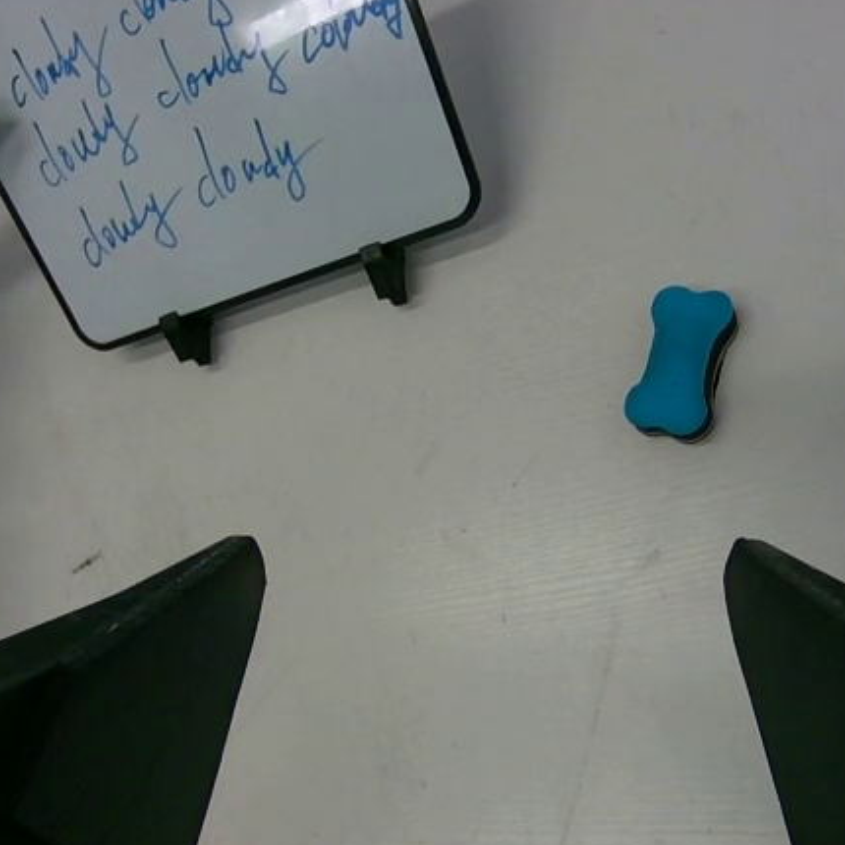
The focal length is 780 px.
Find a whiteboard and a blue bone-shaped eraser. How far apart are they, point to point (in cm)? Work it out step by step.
Whiteboard: at (203, 142), depth ≈ 43.9 cm
Blue bone-shaped eraser: at (696, 321), depth ≈ 36.1 cm
Difference in the image plane ≈ 28.5 cm
Depth difference = 43.9 − 36.1 = 7.8 cm
Distance = √(difference in the image plane² + depth difference²) = √(28.5² + 7.8²) = 29.5 cm
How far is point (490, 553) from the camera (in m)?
0.398
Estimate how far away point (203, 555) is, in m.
0.130
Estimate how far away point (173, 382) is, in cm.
51.6
